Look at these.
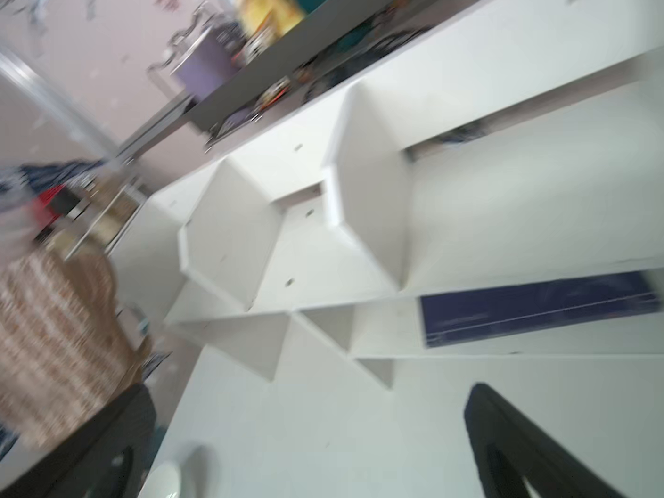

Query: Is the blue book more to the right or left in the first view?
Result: right
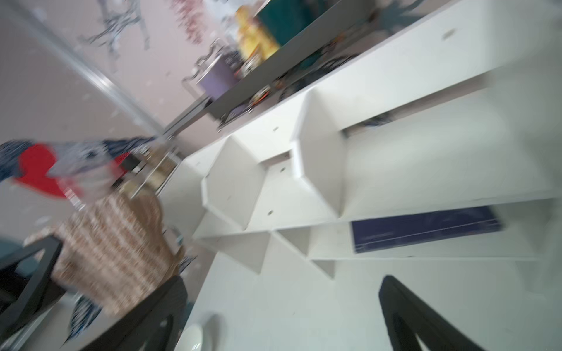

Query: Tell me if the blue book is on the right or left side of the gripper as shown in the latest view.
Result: right
